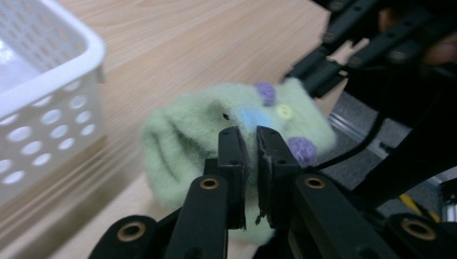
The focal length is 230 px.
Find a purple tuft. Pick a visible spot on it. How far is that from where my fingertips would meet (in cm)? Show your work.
Where the fingertips would meet: pixel (248, 145), depth ≈ 11.4 cm
Purple tuft: pixel (302, 147), depth ≈ 10.6 cm
Forward = object depth - fingertip depth = 10.6 - 11.4 = -0.8 cm
Right of the fingertips ≈ 2.4 cm
Down from the fingertips ≈ 0.1 cm
Total distance = √(forward² + right² + down²) = √((-0.8)² + 2.4² + 0.1²) = 2.5 cm
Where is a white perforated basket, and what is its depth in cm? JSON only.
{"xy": [51, 49], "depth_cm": 14.8}
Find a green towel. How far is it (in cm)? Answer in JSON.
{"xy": [201, 107], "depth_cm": 11.1}
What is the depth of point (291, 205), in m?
0.08
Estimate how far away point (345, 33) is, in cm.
16.3
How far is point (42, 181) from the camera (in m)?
0.15
